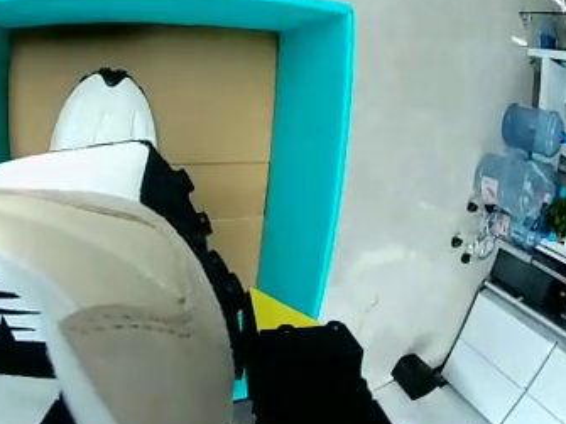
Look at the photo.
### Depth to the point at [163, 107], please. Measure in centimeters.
32.3 cm

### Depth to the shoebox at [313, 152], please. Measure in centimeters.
30.6 cm

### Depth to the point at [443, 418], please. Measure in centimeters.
215.2 cm

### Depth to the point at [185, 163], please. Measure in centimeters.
35.4 cm

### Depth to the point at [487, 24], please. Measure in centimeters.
153.2 cm

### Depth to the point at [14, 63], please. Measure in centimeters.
24.2 cm

